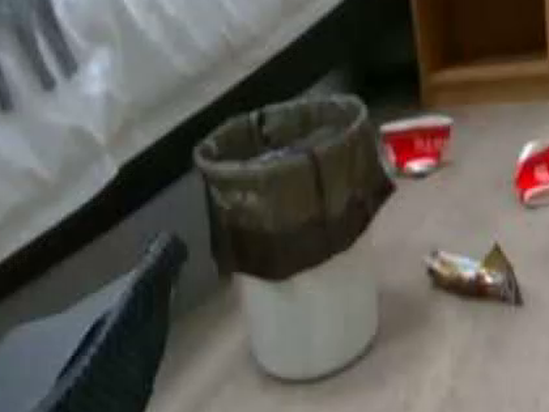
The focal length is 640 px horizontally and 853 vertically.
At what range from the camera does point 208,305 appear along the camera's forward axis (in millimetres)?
1202

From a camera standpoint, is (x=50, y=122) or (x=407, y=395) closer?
(x=407, y=395)

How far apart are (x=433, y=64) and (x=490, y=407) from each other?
1202 millimetres

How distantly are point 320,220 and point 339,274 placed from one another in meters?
0.07

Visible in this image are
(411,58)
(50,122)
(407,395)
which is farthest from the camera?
(411,58)

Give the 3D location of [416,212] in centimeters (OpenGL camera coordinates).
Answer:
(29.0, -0.9, -129.3)

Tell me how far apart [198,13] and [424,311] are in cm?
52.9

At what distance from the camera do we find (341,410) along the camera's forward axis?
84.6cm

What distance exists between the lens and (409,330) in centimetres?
95.3

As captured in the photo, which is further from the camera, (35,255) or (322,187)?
(35,255)

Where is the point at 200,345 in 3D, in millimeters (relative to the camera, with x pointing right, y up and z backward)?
(-116, -173, -1084)

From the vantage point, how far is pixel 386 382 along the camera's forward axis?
0.86 m

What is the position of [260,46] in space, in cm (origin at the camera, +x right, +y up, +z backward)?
(-1.9, 22.8, -129.5)

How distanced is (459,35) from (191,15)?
1099 millimetres

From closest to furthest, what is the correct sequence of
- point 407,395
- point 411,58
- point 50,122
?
1. point 407,395
2. point 50,122
3. point 411,58

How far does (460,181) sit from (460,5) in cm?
73.6

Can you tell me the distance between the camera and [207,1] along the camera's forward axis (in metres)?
1.16

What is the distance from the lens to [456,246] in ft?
3.70

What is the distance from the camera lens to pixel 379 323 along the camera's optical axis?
0.99m

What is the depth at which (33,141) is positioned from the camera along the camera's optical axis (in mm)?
901

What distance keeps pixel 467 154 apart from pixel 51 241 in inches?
36.15

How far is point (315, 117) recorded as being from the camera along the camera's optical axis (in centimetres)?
102.8
